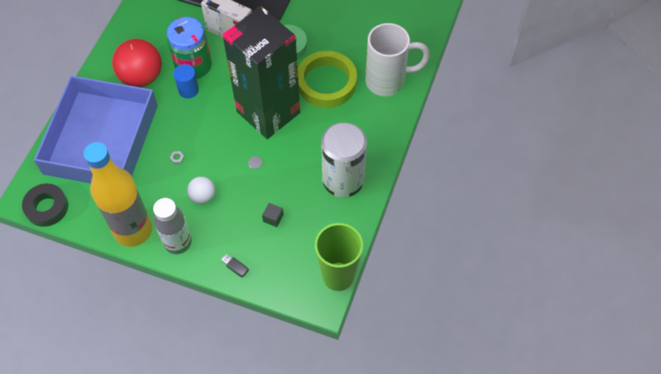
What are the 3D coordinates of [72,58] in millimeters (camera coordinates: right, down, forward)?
(-755, -375, 2464)

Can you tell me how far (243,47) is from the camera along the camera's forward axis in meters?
1.199

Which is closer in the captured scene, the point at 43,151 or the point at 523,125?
the point at 43,151

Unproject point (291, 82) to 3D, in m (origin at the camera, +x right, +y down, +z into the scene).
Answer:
(-0.059, -0.161, 1.297)

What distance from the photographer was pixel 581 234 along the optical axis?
86.27 inches

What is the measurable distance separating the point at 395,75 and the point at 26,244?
125.8 cm

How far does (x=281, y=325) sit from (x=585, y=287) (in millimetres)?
769

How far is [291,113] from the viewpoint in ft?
4.480

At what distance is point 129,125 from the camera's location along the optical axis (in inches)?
54.21

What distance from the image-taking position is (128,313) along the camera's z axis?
209.3 centimetres

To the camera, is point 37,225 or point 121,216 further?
point 37,225

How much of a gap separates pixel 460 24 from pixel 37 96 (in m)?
1.249

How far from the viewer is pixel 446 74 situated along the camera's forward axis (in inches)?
95.83

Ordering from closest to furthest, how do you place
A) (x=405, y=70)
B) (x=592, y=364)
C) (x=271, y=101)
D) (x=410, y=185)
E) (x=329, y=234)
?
(x=329, y=234), (x=271, y=101), (x=405, y=70), (x=592, y=364), (x=410, y=185)

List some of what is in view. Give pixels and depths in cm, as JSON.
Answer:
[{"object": "ball", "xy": [201, 190], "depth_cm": 127.7}, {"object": "cup", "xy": [338, 252], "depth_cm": 123.1}]

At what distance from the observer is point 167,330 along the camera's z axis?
207.2 centimetres

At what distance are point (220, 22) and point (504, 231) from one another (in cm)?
107.5

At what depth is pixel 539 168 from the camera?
7.497 feet
